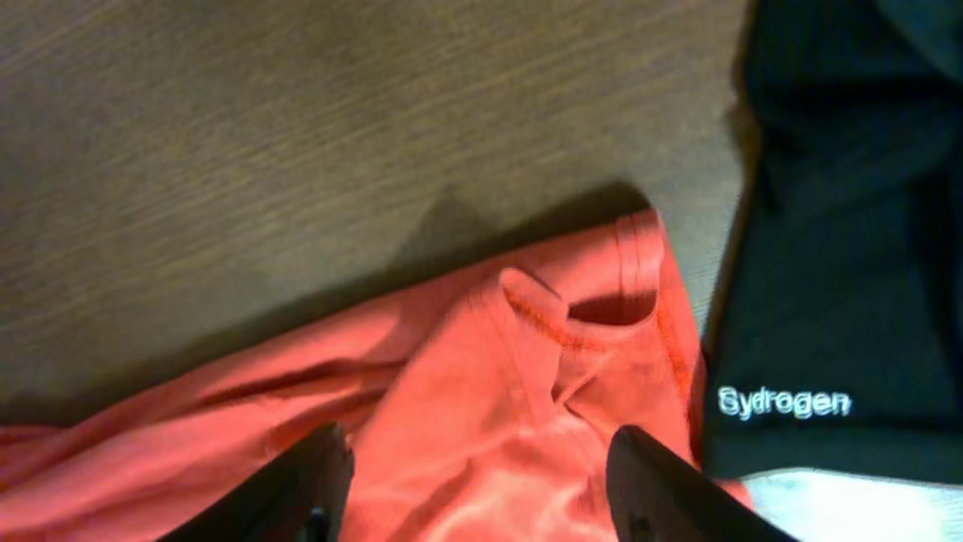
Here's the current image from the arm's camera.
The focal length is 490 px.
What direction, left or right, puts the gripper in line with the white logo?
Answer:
right
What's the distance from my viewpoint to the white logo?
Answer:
18.7cm
